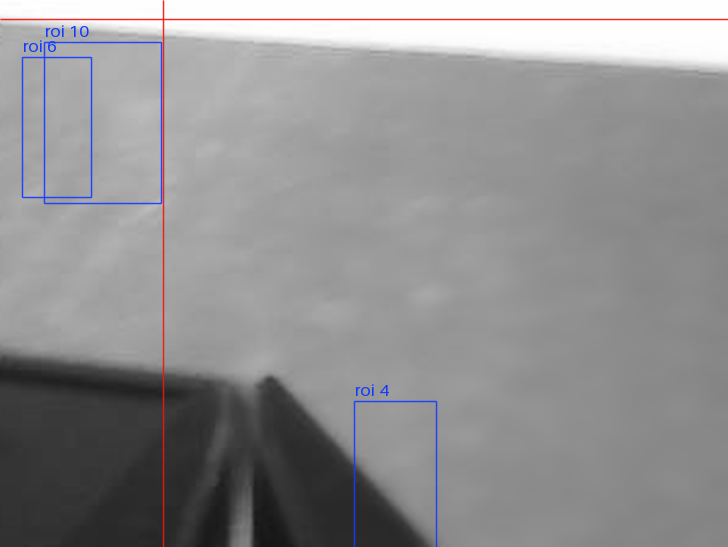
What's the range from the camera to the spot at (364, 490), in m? 0.10 m
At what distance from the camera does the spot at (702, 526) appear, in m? 0.40 m
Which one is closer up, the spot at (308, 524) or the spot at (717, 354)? the spot at (308, 524)
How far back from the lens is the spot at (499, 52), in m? 0.71 m
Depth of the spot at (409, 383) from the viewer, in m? 0.45 m
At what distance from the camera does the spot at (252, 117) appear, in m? 0.64 m
